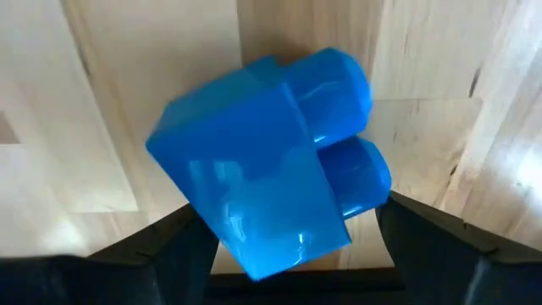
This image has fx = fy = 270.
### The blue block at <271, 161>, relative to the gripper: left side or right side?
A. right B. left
B

